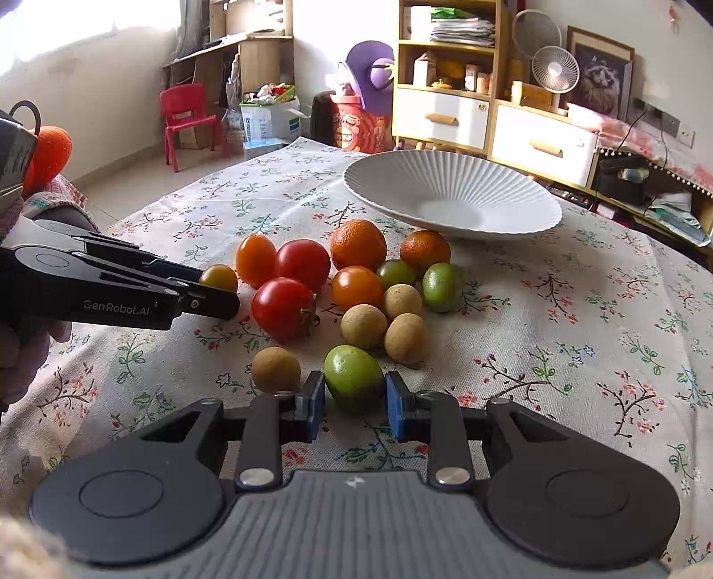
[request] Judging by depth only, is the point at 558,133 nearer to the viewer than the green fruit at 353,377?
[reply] No
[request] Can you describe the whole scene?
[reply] A table covered with a white floral cloth holds a cluster of red, orange, green and brownish round items in front of a wide white bowl. One black gripper grasps a green item in the foreground, while another, held by a gloved hand, reaches in from the left. Behind the table are a small red chair, wooden furniture with white drawers, a fan and a framed animal picture.
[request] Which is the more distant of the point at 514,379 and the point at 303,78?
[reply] The point at 303,78
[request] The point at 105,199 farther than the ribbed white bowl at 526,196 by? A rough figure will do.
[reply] About 104cm
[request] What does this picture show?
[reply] A gripper holds a small green fruit over a floral tablecloth, with other small fruits and a white fluted bowl behind it and another gripper reaching in from the left.
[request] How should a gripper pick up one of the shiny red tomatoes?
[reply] Close softly around its sides and lift it gently, so the skin doesn't split or bruise.
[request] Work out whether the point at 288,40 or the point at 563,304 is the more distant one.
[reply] The point at 288,40
